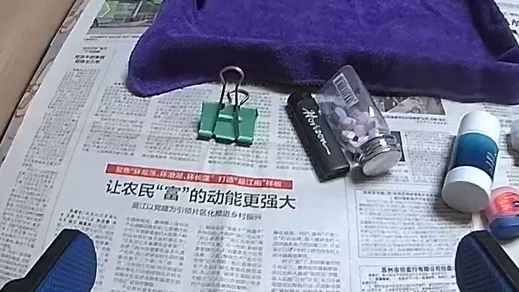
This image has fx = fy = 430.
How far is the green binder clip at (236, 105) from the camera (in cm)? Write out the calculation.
Real size ≈ 3.8 cm
Endpoints: (208, 101), (256, 109)
Size in the image = √((256 − 208)² + (109 − 101)²) = 49 px
Distance = focal length × real size ÷ size in the image = 430 × 3.8 ÷ 49 = 33.3 cm
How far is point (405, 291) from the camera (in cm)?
24.6
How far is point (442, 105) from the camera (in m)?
0.36
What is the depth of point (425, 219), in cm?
28.3
